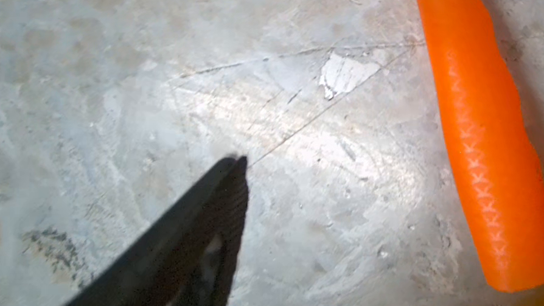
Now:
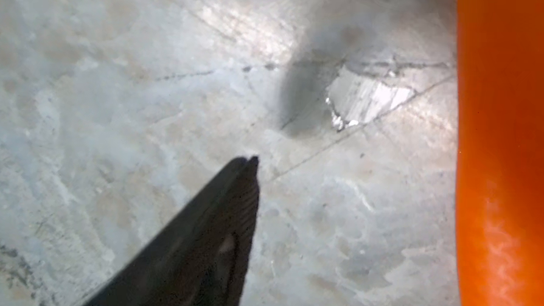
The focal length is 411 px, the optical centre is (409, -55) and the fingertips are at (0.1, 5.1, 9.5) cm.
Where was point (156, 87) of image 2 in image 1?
[198, 78]
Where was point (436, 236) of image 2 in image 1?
[399, 175]
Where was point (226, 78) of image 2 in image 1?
[250, 67]
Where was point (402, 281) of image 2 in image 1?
[376, 217]
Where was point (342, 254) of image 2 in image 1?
[331, 200]
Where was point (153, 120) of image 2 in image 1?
[194, 105]
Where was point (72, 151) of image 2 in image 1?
[127, 137]
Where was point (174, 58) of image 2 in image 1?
[214, 56]
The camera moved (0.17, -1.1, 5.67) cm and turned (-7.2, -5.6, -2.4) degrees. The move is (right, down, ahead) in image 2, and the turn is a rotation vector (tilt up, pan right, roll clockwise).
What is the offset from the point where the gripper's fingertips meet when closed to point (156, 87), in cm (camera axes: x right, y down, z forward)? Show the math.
Match in image 1: (198, 78)
Lens distortion: small
With the camera's turn undone = (198, 78) rotated by (7.2, 5.6, 2.4) degrees = (248, 11)
Parallax in x = 248 - 156 = 92 px
Pixels from centre = 248 - 409 = -161 px
Depth = (focal length × move right - pixels from centre × move ahead) / parallax = (411 × 0.17 - (-161) × 5.67) / 92 = (69.87 - (-912.87)) / 92 = 982.74 / 92 = 10.7 cm
Right of the camera ≈ -6.6 cm
Down from the camera ≈ 3.5 cm
Offset = (right, down, depth) - fingertips = (-6.6, 3.5, 10.7) - (0.1, 5.1, 9.5) = (-6.7, -1.6, 1.2) cm
If I closed now, would that point be between the fingertips? no
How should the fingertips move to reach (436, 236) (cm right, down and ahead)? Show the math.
Match in image 1: (399, 175)
Lens distortion: small
With the camera's turn undone = (399, 175) rotated by (7.2, 5.6, 2.4) degrees = (431, 112)
Parallax in y = 112 - 236 = -124 px
Pixels from centre = 112 - (-55) = 167 px
Depth = (focal length × move down - pixels from centre × move ahead) / parallax = (411 × (-1.1) - 167 × 5.67) / (-124) = (-452.1 - 946.89) / (-124) = -1398.99 / (-124) = 11.3 cm
Right of the camera ≈ 0.7 cm
Down from the camera ≈ 7.5 cm
Offset = (right, down, depth) - fingertips = (0.7, 7.5, 11.3) - (0.1, 5.1, 9.5) = (0.6, 2.4, 1.8) cm
If I closed now, would that point be between the fingertips? no
